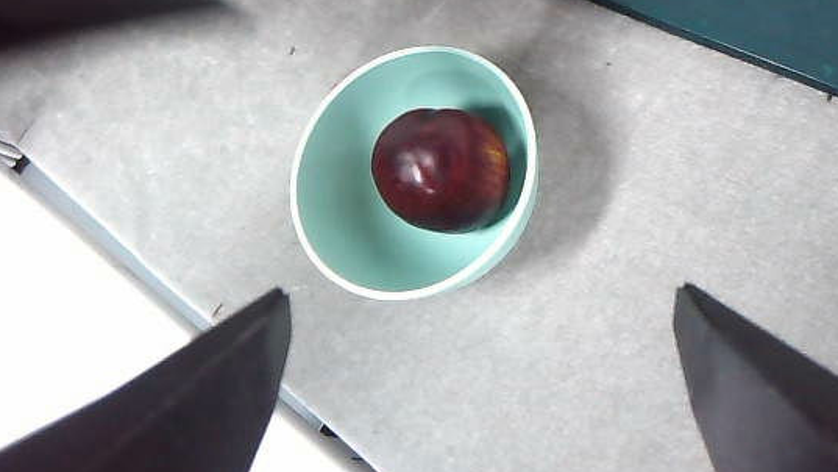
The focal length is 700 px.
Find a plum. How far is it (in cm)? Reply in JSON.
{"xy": [439, 169], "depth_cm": 30.6}
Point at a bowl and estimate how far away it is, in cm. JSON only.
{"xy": [345, 222], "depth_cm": 33.4}
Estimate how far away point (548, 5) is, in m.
0.386
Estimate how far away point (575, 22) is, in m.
0.376
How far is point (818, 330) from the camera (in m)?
0.289
